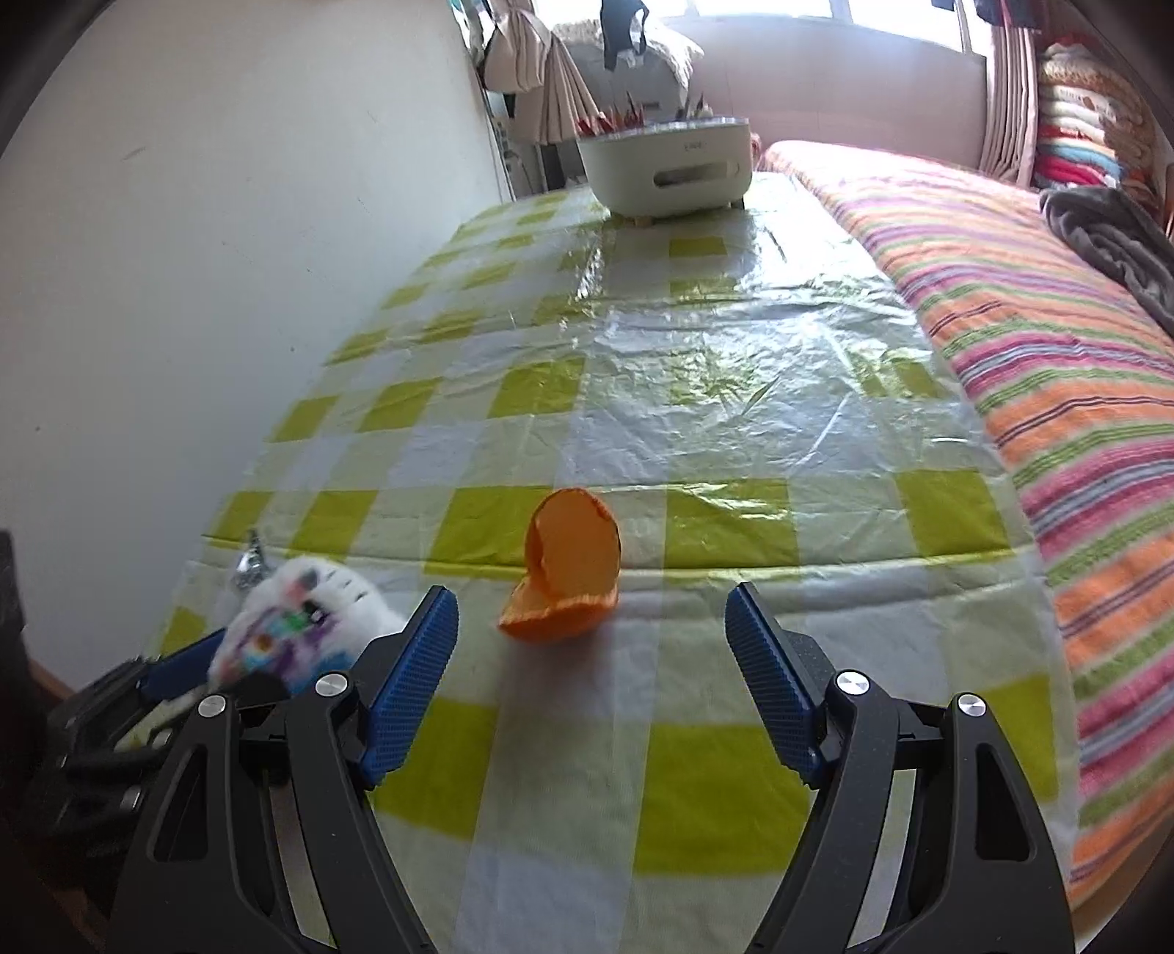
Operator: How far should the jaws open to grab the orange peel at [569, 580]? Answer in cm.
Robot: 3.5 centimetres wide.
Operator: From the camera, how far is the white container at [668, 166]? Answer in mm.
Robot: 405 millimetres.
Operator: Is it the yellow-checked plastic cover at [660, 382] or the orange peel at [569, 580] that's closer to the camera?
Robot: The orange peel is in front.
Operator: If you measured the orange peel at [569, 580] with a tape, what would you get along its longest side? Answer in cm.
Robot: Roughly 5.5 centimetres.
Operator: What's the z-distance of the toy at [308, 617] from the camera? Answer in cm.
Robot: Looks like 14.2 centimetres.
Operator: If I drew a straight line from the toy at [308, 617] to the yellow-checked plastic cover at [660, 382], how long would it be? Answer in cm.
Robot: Looks like 22.0 centimetres.
